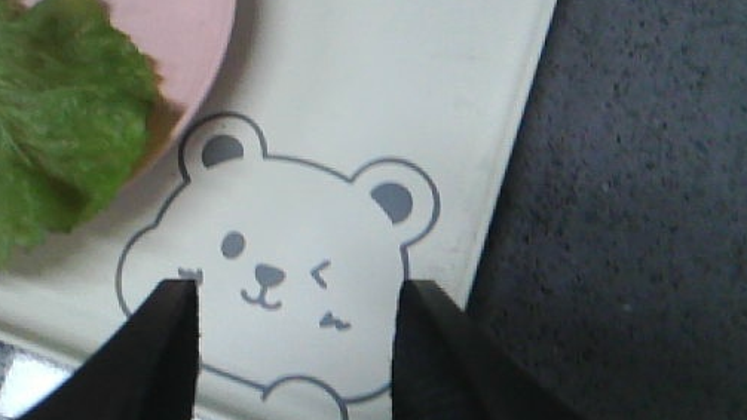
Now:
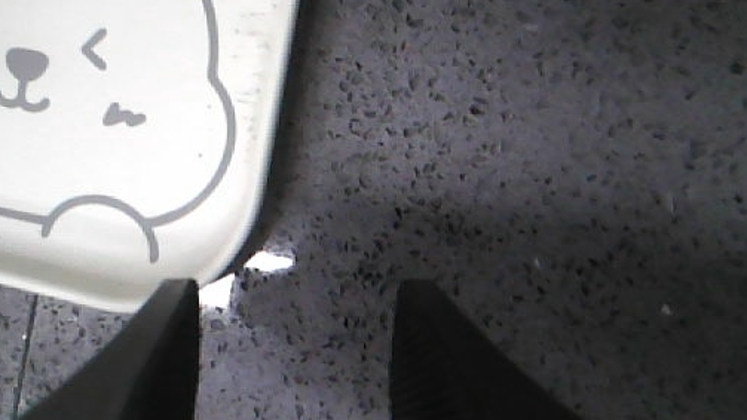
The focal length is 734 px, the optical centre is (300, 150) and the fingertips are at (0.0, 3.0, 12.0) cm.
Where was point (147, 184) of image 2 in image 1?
[346, 373]
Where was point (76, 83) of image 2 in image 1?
[303, 294]
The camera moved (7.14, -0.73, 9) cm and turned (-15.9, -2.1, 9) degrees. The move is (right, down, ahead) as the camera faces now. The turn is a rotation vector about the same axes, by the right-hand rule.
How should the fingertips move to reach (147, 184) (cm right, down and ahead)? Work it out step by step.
Match in image 1: (346, 373)
Lens distortion: small
Without the rotation = (346, 373) rotated by (15.9, 2.1, -9) degrees = (388, 152)
Disparity in x = 388 - 147 = 241 px
Pixels from centre = 388 - 300 = 88 px
Depth = (focal length · move right - pixels from centre · move ahead) / disparity = (734 · 7.14 - 88 · 9) / 241 = (5240.76 - 792) / 241 = 4448.76 / 241 = 18.5 cm
Right of the camera = (x - centre x) · depth / focal length = (147 - 300) · 18.5 / 734 = -3.9 cm
Down from the camera = (y - centre y) · depth / focal length = (184 - 150) · 18.5 / 734 = 0.9 cm
Offset = (right, down, depth) - fingertips = (-3.9, 0.9, 18.5) - (0.0, 3.0, 12.0) = (-3.9, -2.1, 6.5) cm
Between the fingers? no
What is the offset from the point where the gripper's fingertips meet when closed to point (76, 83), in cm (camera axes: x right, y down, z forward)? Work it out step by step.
Match in image 1: (303, 294)
Lens distortion: small
Without the rotation = (303, 294) rotated by (15.9, 2.1, -9) degrees = (336, 85)
Disparity in x = 336 - 76 = 260 px
Pixels from centre = 336 - 300 = 36 px
Depth = (focal length · move right - pixels from centre · move ahead) / disparity = (734 · 7.14 - 36 · 9) / 260 = (5240.76 - 324) / 260 = 4916.76 / 260 = 18.9 cm
Right of the camera = (x - centre x) · depth / focal length = (76 - 300) · 18.9 / 734 = -5.8 cm
Down from the camera = (y - centre y) · depth / focal length = (83 - 150) · 18.9 / 734 = -1.7 cm
Offset = (right, down, depth) - fingertips = (-5.8, -1.7, 18.9) - (0.0, 3.0, 12.0) = (-5.8, -4.7, 6.9) cm
Between the fingers? no
